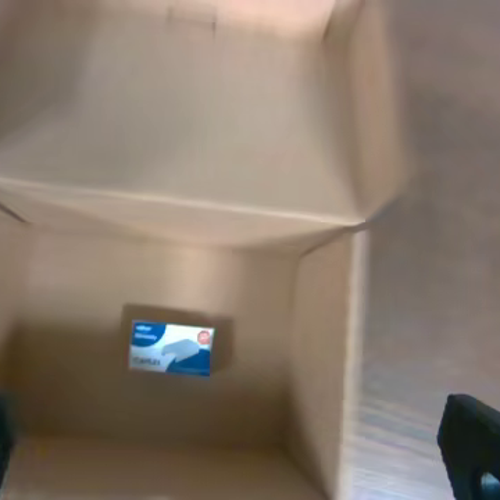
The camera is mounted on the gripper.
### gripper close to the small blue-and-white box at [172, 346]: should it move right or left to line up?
left

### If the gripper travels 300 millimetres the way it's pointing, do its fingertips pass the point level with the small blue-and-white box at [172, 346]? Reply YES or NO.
YES

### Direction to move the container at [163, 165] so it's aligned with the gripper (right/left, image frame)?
right

